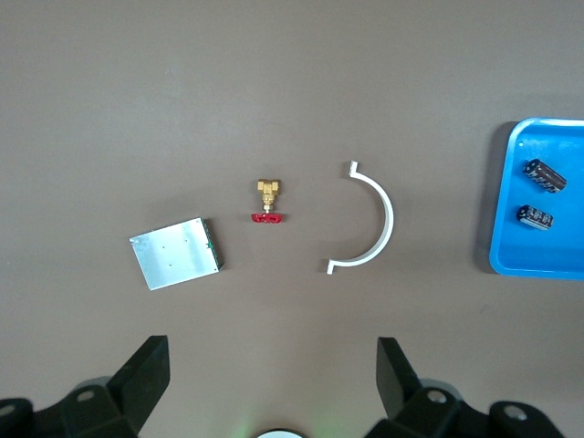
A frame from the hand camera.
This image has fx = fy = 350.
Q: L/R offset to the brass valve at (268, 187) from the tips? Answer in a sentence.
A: Seen from the wrist camera, the brass valve at (268, 187) is offset from the fingertips by 1.3 inches left.
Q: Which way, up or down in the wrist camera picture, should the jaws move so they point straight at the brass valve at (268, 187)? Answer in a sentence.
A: To be aimed dead at the brass valve at (268, 187), I should move in my camera view up.
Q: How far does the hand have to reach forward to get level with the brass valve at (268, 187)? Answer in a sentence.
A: Along where the gripper points, the separation between its tips and the brass valve at (268, 187) is 17.1 inches.
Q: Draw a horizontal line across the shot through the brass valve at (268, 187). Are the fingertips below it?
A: Yes.
